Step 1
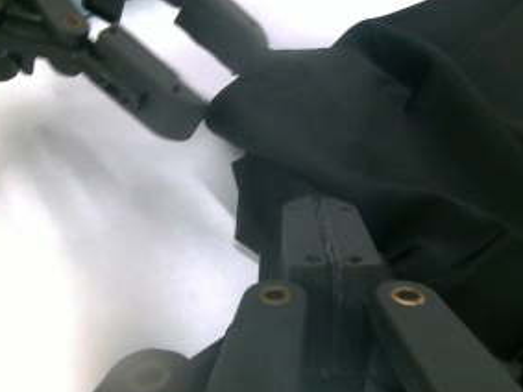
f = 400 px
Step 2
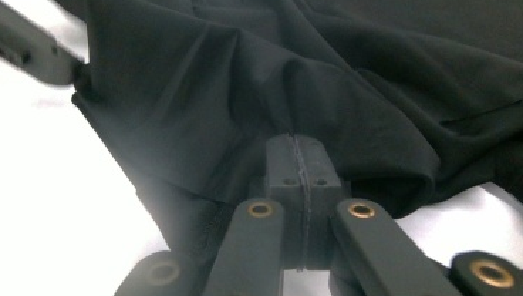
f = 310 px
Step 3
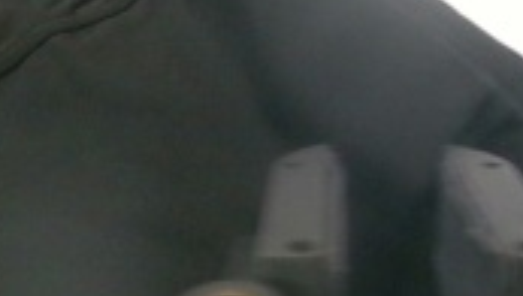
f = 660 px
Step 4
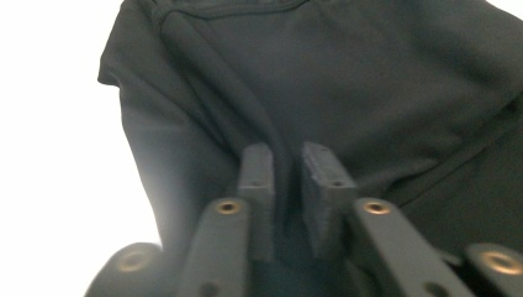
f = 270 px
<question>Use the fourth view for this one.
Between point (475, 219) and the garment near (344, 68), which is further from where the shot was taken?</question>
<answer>The garment near (344, 68)</answer>
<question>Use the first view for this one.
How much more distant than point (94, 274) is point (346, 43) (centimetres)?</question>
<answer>3.7 cm</answer>
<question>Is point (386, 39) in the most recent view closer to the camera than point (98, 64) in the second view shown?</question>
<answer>No</answer>
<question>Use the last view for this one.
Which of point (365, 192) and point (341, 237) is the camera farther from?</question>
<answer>Point (365, 192)</answer>
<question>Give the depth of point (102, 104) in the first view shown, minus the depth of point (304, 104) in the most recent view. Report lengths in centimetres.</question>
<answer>11.1 cm</answer>
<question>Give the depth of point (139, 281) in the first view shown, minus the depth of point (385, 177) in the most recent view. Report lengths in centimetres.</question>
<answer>4.6 cm</answer>
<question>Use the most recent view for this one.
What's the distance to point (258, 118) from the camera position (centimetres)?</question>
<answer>12.1 cm</answer>
